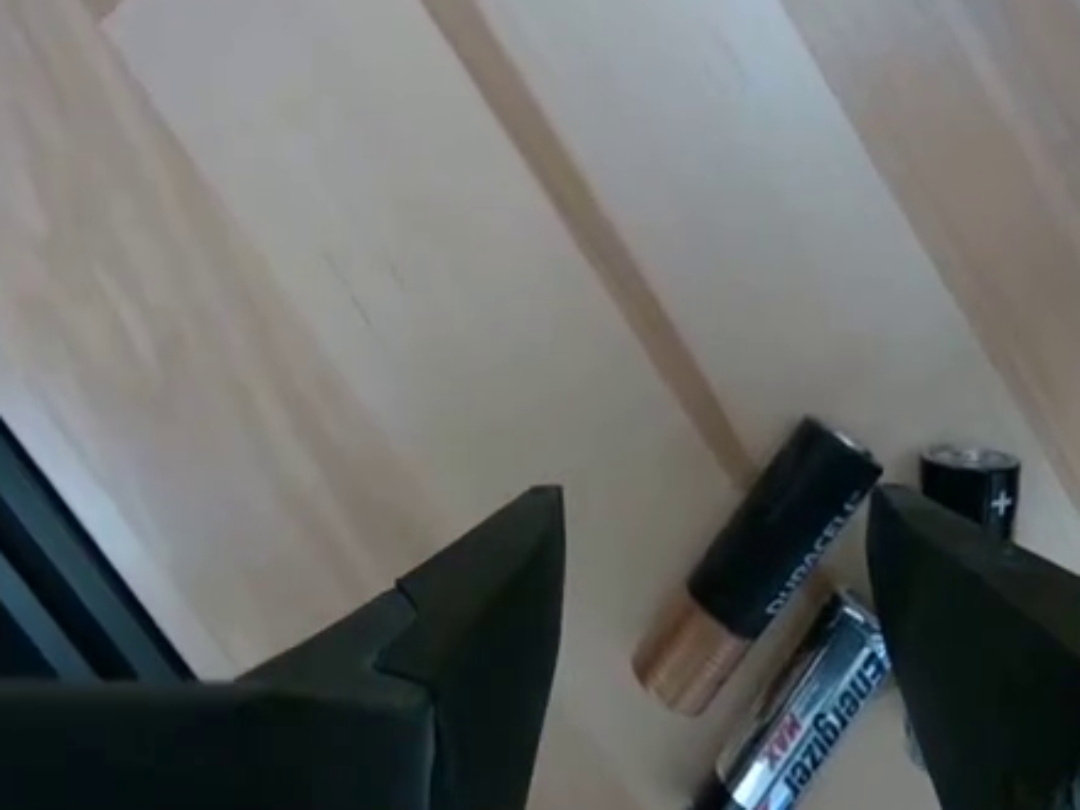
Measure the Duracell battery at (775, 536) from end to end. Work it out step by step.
Real size ≈ 5.2 cm
Edges: (659, 697), (847, 438)
Size in the image = √((847 - 659)² + (697 - 438)²) = 320 px
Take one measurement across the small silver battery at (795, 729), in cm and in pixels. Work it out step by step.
Real size ≈ 1.3 cm
Edges: (756, 702), (828, 753)
Size in the image = √((828 - 756)² + (753 - 702)²) = 88 px
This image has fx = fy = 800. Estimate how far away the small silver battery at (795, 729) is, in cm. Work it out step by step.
Depth = focal length × real size / size in the image = 800 × 1.3 / 88 = 11.8 cm
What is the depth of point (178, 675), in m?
0.138
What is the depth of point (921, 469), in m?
0.122
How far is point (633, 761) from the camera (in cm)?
13.6
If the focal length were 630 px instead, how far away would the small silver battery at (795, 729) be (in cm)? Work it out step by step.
Depth = focal length × real size / size in the image = 630 × 1.3 / 88 = 9.3 cm
